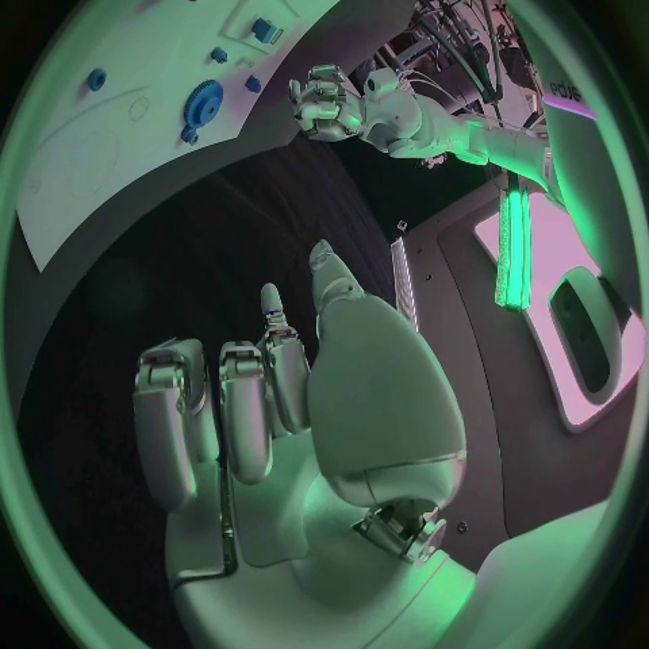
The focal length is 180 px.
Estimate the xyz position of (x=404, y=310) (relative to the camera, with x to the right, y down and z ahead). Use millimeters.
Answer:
(958, -127, 1921)

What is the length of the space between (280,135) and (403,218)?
286.9 centimetres

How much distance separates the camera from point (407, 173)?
2253 millimetres

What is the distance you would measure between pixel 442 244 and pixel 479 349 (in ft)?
4.644

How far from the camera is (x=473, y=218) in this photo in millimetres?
1770

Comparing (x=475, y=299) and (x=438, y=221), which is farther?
(x=438, y=221)

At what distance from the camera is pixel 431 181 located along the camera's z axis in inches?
86.41

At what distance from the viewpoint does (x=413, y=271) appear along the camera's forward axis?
2.221 m

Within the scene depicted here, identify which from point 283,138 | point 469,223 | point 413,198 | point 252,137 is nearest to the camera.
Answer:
point 252,137

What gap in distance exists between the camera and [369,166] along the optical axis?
235.0 centimetres

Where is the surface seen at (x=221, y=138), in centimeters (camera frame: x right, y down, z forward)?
(-18.8, -28.3, 24.8)

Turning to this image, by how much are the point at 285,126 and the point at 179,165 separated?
41.5cm

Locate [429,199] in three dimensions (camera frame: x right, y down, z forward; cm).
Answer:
(177.1, -162.0, 238.0)

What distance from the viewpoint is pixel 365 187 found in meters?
2.546

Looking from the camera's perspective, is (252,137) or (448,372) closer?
(252,137)

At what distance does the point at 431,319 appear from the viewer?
5.310 ft

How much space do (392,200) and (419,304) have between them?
5.328ft

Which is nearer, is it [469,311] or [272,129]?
[272,129]

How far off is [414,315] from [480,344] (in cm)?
77.2

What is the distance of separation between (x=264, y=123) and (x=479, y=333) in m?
1.745

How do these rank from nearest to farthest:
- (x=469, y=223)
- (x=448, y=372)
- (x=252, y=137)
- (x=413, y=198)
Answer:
(x=252, y=137), (x=448, y=372), (x=469, y=223), (x=413, y=198)

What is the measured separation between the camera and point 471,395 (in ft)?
3.326

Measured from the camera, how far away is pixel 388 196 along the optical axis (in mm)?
2559
